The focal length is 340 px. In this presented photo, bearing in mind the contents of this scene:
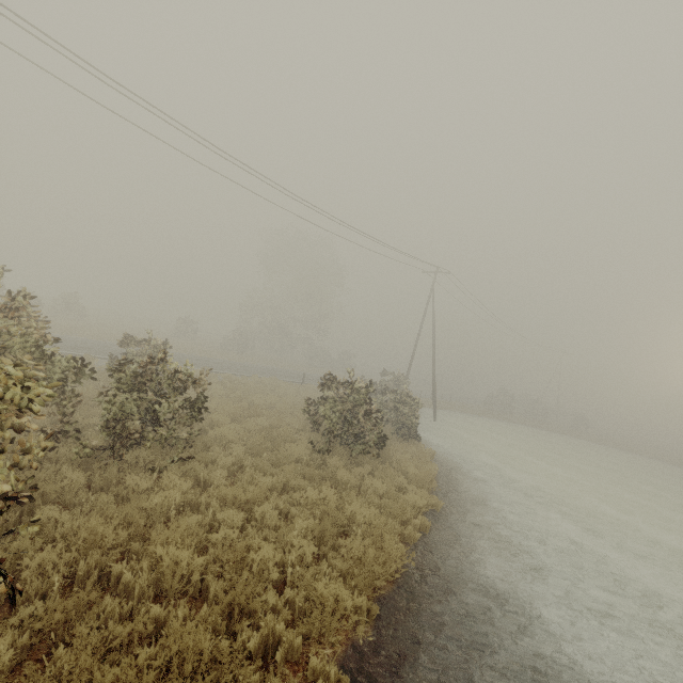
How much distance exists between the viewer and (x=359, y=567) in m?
5.59

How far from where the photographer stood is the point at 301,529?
638 centimetres

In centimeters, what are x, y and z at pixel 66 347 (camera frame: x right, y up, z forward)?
(-1482, -32, 1842)

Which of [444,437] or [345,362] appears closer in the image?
[444,437]

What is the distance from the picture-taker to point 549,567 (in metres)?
8.10

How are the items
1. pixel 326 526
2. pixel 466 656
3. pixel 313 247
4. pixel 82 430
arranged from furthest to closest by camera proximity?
pixel 313 247 > pixel 82 430 > pixel 326 526 > pixel 466 656

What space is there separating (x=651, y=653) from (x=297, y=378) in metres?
25.6

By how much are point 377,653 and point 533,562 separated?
555 cm

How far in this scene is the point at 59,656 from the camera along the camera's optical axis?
328 centimetres

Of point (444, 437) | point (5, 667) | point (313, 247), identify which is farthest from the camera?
point (313, 247)

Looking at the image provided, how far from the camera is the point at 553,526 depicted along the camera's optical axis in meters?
10.8

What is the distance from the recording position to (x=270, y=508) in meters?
6.55

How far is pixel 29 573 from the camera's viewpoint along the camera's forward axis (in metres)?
3.94

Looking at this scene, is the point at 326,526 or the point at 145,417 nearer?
the point at 326,526

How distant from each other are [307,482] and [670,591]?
31.0 feet

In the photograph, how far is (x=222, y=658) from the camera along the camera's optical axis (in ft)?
11.5

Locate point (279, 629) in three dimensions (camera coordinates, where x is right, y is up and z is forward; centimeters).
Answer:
(-75, -344, 409)

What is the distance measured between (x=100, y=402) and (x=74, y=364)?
1.00 m

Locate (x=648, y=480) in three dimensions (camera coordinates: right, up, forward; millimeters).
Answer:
(22012, -9991, 24500)
